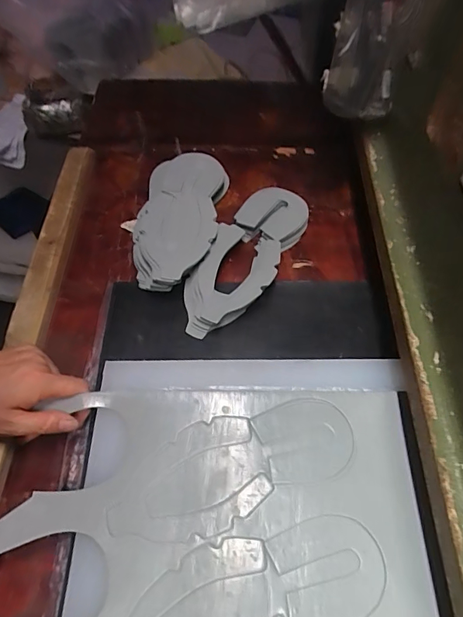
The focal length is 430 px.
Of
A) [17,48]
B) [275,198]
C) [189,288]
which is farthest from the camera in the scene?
[17,48]

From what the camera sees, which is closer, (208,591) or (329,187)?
(208,591)

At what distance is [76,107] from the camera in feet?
2.31

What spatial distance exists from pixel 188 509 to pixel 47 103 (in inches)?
26.25

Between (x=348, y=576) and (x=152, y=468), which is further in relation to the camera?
(x=152, y=468)

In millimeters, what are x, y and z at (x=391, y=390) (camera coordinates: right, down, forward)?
(148, 76, 392)

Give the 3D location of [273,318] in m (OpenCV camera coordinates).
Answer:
(0.046, 0.011, 0.468)

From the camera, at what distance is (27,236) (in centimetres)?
125.9

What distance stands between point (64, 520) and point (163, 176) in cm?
39.6

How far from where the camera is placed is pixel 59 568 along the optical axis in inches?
13.39

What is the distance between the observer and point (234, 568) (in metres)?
0.32

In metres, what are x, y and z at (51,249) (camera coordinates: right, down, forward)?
(-0.208, -0.068, 0.492)

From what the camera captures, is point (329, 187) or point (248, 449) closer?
point (248, 449)

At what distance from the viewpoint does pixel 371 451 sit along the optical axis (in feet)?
1.20

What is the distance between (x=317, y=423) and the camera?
38.2 centimetres

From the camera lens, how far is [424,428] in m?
0.32

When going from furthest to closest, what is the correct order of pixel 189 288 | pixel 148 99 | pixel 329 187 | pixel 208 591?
1. pixel 148 99
2. pixel 329 187
3. pixel 189 288
4. pixel 208 591

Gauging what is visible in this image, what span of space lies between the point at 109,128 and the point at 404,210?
0.49m

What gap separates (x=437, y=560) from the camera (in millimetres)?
294

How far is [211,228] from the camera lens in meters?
0.49

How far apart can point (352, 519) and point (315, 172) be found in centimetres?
47.1

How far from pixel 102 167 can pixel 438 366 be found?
1.628ft
